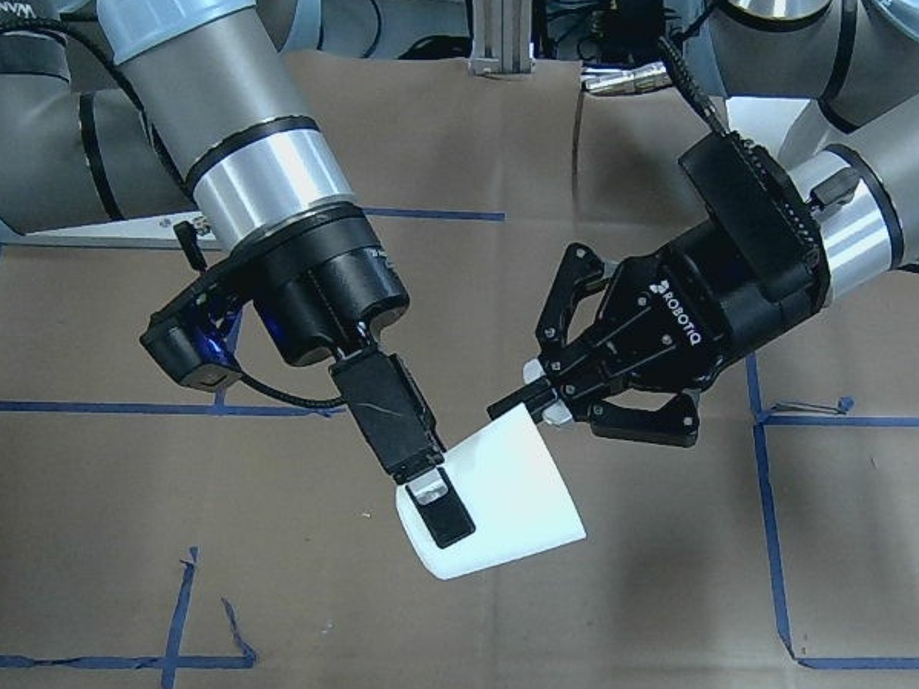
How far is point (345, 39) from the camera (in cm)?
226.9
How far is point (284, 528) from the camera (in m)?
0.905
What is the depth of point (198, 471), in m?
0.932
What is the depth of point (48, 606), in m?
0.862
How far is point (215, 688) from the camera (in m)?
0.833
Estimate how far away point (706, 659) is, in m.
0.864
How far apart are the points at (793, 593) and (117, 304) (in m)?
0.676
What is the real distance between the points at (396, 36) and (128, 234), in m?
1.418
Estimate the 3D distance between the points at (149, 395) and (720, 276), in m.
0.613
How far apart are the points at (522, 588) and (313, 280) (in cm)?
40.1
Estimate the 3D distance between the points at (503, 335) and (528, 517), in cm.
49.2
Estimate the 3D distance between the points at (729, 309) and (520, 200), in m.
0.606
